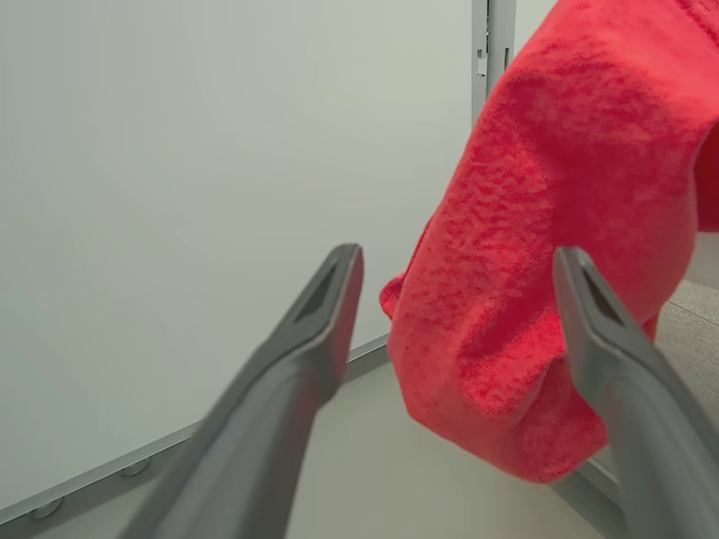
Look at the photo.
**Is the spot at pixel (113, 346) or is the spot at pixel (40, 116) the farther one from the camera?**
the spot at pixel (113, 346)

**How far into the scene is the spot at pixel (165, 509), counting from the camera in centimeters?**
approx. 6.6 centimetres

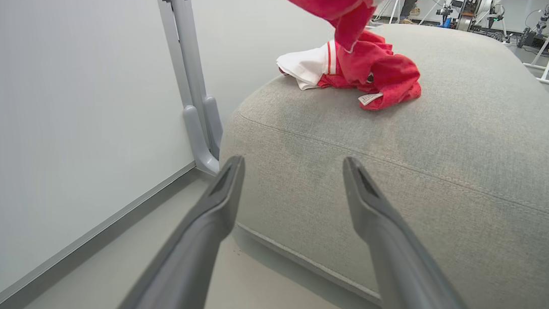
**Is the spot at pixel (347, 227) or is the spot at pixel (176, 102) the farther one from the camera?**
the spot at pixel (176, 102)

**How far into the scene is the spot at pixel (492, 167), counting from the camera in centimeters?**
approx. 25.9 centimetres

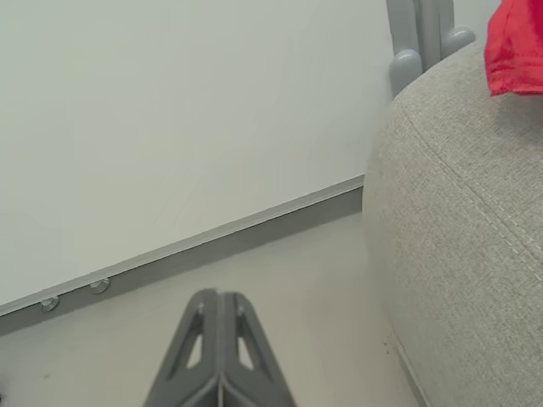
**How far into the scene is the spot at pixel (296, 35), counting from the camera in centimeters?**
approx. 66.1 centimetres

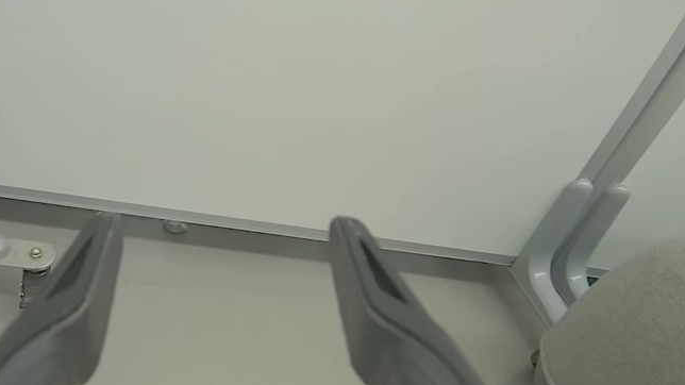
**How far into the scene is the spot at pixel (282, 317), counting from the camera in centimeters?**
approx. 76.5 centimetres

